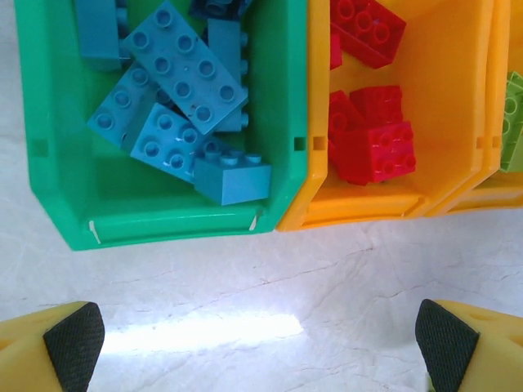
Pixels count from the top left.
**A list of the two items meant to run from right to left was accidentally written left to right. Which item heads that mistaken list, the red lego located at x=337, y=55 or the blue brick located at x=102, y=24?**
the blue brick

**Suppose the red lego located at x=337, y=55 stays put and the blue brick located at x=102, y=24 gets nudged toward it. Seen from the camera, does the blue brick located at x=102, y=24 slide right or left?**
right

